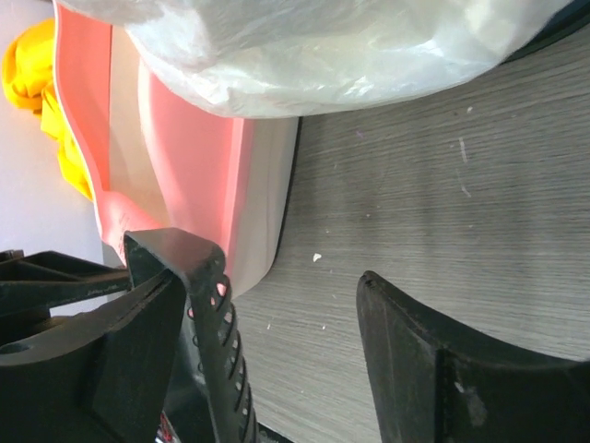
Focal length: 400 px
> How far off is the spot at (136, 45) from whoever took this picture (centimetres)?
roughly 18.1 cm
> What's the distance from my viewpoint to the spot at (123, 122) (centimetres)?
roughly 48.8 cm
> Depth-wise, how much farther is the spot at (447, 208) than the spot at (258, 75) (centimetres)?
roughly 12.6 cm
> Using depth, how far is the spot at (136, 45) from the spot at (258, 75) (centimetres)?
roughly 7.6 cm
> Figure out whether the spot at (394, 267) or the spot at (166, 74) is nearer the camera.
the spot at (166, 74)
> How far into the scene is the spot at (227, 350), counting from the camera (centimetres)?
roughly 13.0 cm
